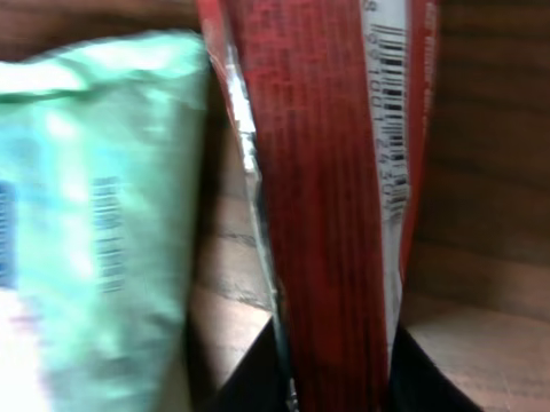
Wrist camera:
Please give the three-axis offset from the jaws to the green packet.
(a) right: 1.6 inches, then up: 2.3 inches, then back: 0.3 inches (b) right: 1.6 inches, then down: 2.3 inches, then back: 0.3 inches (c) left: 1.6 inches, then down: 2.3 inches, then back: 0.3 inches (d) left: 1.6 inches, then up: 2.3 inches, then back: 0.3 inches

d

